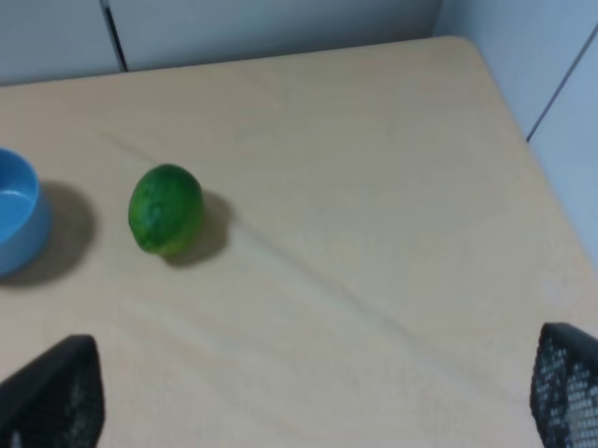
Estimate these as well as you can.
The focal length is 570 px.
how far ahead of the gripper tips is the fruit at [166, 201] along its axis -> 0.349m
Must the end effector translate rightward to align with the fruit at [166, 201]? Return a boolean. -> false
